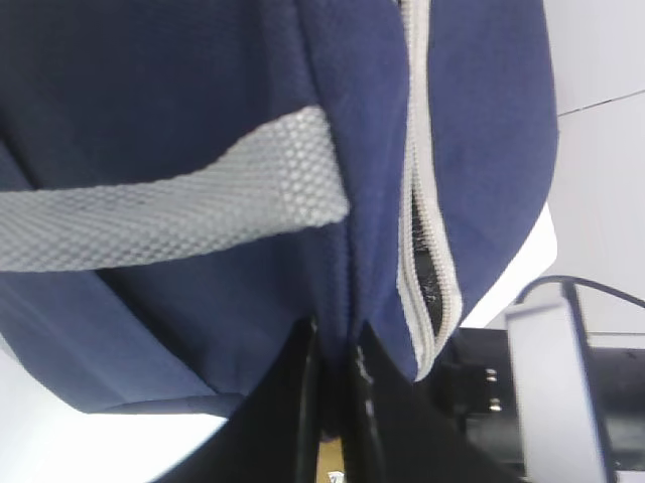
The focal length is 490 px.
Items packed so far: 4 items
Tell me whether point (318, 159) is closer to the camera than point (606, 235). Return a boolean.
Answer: True
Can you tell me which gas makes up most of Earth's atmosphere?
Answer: Nitrogen
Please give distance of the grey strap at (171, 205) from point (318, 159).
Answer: 28 millimeters.
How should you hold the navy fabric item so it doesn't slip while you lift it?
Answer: Grip a thick fold of the fabric firmly and lift it slowly.
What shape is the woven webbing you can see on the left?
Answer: It is a long, flat band that curves gently.
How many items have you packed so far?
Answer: 4 items
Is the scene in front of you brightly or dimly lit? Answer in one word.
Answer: Brightly
